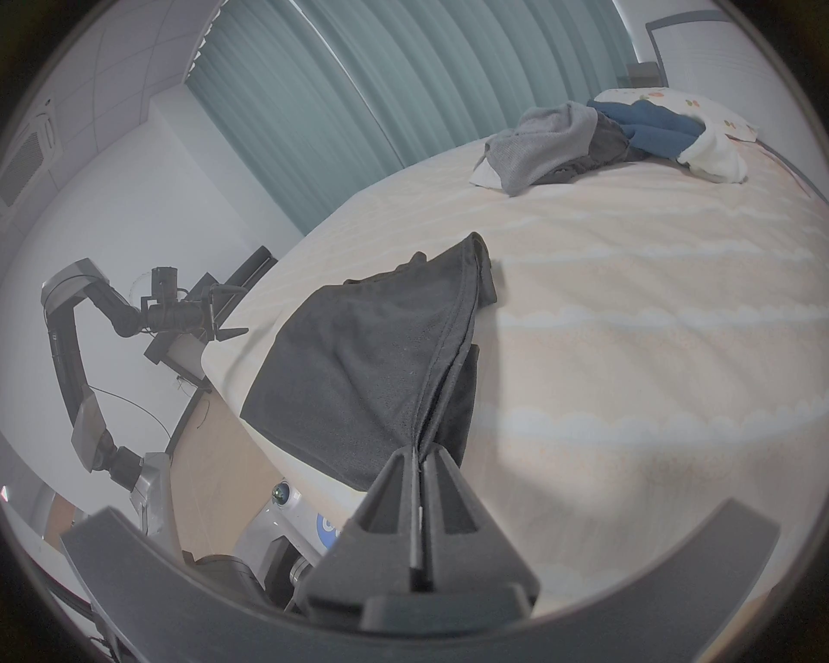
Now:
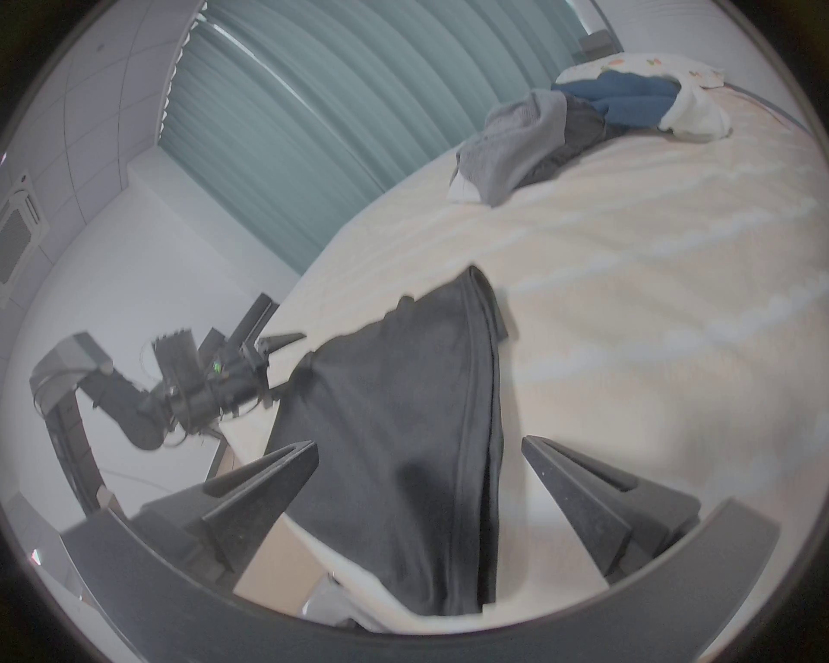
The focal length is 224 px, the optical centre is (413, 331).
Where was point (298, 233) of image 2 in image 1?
[309, 192]
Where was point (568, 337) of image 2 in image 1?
[558, 301]
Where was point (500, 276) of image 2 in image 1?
[505, 249]
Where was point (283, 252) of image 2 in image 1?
[290, 208]
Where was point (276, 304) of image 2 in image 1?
[274, 259]
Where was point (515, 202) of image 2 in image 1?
[532, 195]
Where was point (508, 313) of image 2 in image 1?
[510, 278]
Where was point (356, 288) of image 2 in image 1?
[367, 247]
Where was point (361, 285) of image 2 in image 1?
[372, 244]
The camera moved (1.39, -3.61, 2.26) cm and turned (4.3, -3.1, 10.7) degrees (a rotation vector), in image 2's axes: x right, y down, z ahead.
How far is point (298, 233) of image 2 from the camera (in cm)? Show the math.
Match in image 1: (309, 192)
Lens distortion: too large to triangulate
Depth by eye ≈ 203.6 cm
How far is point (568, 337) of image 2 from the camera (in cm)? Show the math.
Match in image 1: (558, 301)
Lens distortion: too large to triangulate
Depth by eye ≈ 12.4 cm
